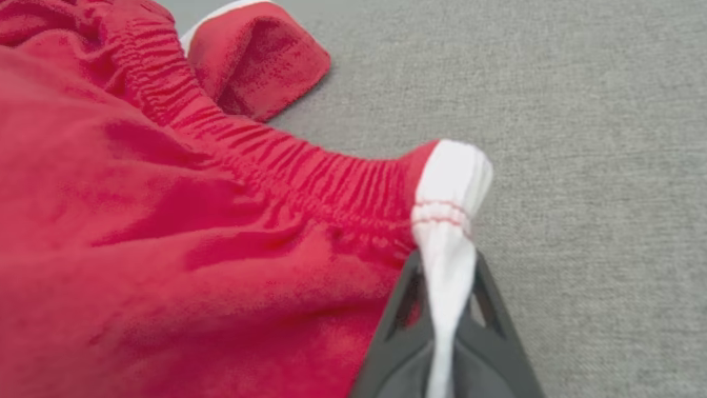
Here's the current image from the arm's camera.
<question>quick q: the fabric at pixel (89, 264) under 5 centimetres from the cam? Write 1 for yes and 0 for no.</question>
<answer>0</answer>
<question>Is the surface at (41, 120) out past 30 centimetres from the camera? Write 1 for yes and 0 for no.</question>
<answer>0</answer>
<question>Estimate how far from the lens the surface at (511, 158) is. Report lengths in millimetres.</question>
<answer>about 168 millimetres</answer>
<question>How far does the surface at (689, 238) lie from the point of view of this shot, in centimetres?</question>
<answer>about 12.8 centimetres</answer>
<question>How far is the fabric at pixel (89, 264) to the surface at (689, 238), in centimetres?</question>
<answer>about 14.5 centimetres</answer>
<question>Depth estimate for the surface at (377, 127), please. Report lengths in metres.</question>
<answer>about 0.199 metres</answer>
